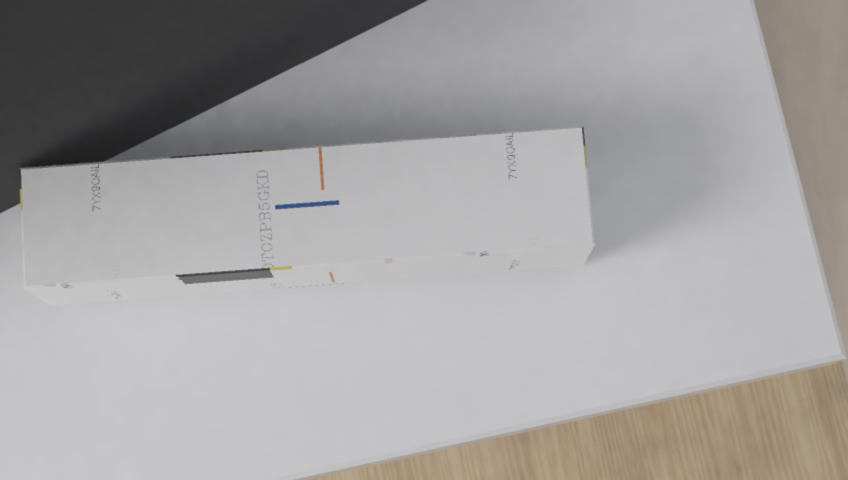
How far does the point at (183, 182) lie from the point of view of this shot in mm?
Somewhere near 589 mm.
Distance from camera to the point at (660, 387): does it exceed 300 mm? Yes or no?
yes
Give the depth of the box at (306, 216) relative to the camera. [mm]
Looks like 587 mm.
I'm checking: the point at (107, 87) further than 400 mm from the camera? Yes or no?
yes
